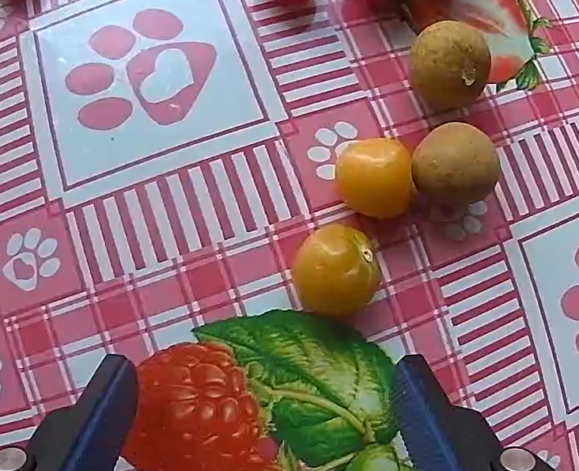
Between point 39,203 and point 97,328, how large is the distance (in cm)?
4.2

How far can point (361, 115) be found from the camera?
14.8 cm

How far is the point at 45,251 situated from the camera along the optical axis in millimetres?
132

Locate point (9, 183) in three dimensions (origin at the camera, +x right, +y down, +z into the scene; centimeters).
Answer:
(-8.7, -1.6, 13.4)

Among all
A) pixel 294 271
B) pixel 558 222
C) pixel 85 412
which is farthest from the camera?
pixel 558 222

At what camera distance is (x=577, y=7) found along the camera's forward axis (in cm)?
16.5

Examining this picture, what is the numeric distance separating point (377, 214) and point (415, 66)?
4.7cm

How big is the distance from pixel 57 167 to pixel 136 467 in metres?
0.093

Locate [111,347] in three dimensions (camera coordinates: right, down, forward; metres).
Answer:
(-0.050, 0.032, 0.130)

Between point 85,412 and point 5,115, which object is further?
point 5,115

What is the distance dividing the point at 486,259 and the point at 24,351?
0.472ft

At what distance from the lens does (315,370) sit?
0.135 meters

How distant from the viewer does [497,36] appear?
15.5 cm

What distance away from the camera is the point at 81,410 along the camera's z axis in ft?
0.274

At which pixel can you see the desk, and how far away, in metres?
(148, 75), 0.143 metres

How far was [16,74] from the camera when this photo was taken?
14.0cm

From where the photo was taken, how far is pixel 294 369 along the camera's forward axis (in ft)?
0.440
